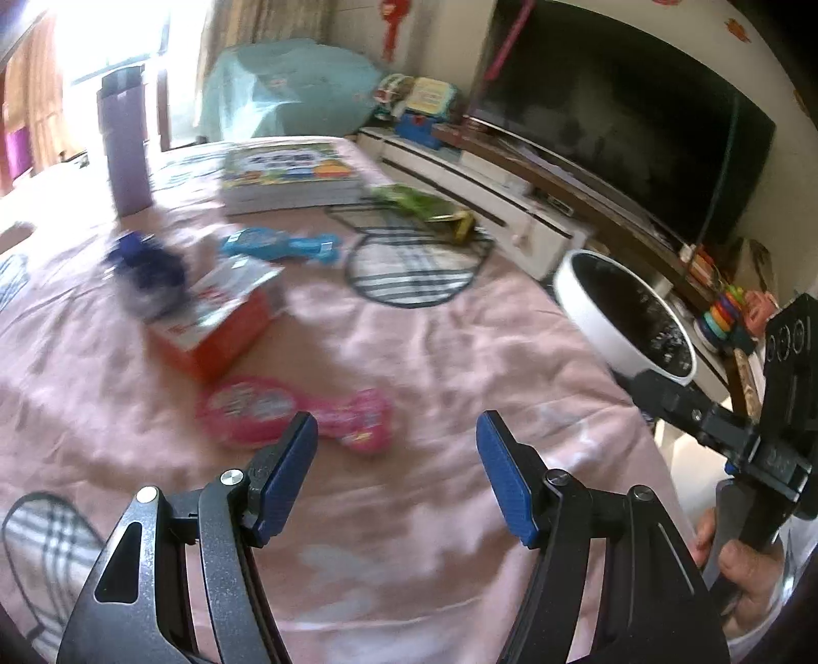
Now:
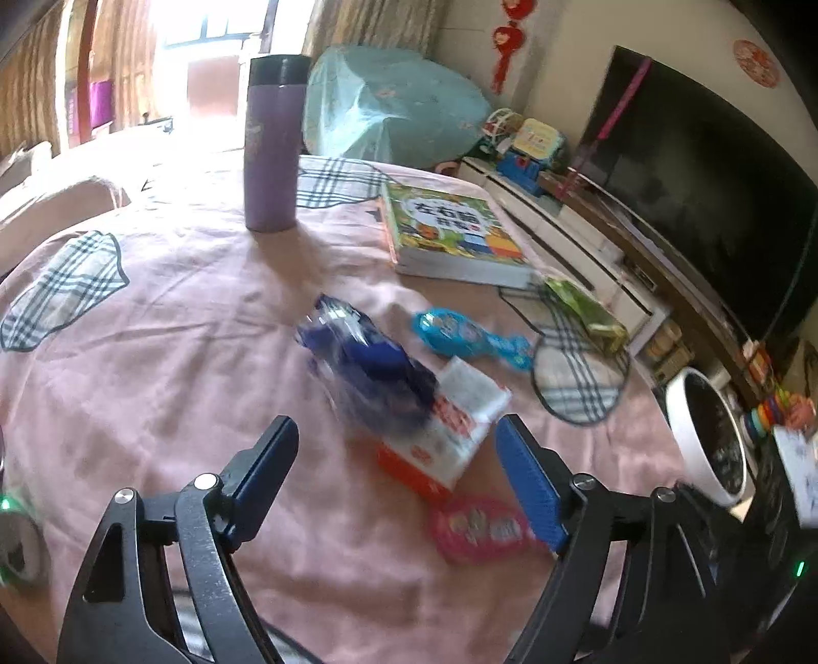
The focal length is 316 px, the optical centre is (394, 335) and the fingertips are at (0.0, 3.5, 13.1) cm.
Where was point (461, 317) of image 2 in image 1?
[265, 230]
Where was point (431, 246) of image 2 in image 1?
[248, 183]
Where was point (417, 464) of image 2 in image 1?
[172, 338]
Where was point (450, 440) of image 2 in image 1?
[206, 315]
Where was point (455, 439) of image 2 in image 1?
[211, 313]
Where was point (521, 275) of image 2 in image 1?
[348, 190]
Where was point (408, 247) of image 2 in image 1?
[224, 189]
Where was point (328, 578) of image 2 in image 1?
[117, 463]
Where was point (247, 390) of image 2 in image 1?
[90, 326]
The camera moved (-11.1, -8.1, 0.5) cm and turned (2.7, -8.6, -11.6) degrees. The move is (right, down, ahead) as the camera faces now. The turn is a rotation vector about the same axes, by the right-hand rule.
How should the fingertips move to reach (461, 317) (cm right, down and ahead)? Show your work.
In image 1: (265, 230)
Lens distortion: too large to triangulate
Estimated depth ≈ 25.8 cm
Right of the camera = (x - centre x) × depth / focal length = (461 - 394) × 25.8 / 316 = 5.5 cm
Down from the camera = (y - centre y) × depth / focal length = (317 - 335) × 25.8 / 316 = -1.5 cm
From the fingertips = (right, down, depth) - fingertips = (5.5, -1.5, 25.8) - (0.0, 3.5, 13.1) = (5.5, -5.0, 12.7) cm
Would closing now pinch that exact spot? no
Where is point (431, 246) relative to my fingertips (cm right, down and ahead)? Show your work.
In image 1: (248, 183)
Lens distortion: too large to triangulate
Estimated depth ≈ 29.6 cm
Right of the camera ≈ 3.6 cm
Down from the camera ≈ -8.6 cm
From the fingertips = (right, down, depth) - fingertips = (3.6, -8.6, 29.6) - (0.0, 3.5, 13.1) = (3.6, -12.1, 16.5) cm
Would closing now pinch that exact spot? no
